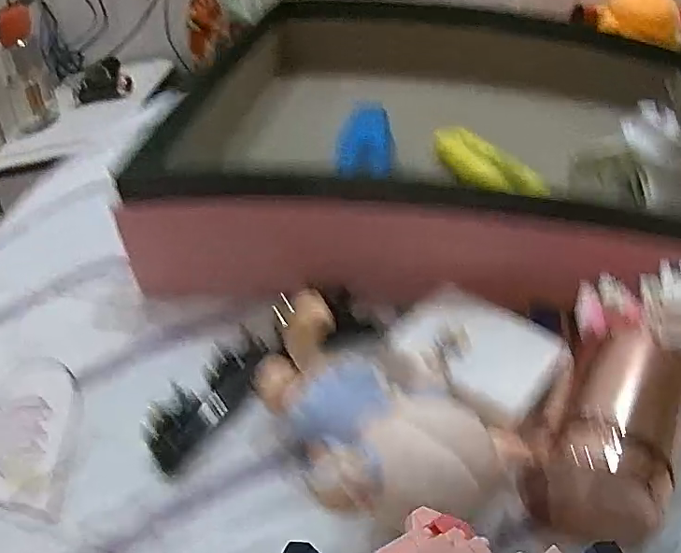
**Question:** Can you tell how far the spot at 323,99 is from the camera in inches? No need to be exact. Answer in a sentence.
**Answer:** The camera is separated from the spot at 323,99 by 14 inches.

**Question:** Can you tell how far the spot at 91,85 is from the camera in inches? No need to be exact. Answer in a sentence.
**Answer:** The camera is separated from the spot at 91,85 by 42 inches.

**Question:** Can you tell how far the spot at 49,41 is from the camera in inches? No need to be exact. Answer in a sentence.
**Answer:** The camera is separated from the spot at 49,41 by 45 inches.

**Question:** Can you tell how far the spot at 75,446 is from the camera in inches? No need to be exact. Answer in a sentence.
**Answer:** The camera is separated from the spot at 75,446 by 7 inches.

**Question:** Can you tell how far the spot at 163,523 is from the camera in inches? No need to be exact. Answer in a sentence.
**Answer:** The camera is separated from the spot at 163,523 by 6 inches.

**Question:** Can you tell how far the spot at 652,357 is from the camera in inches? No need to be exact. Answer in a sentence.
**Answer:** The camera is separated from the spot at 652,357 by 6 inches.

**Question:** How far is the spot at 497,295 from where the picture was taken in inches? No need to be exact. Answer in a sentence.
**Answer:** The distance between the camera and the spot at 497,295 comes out to 8 inches.

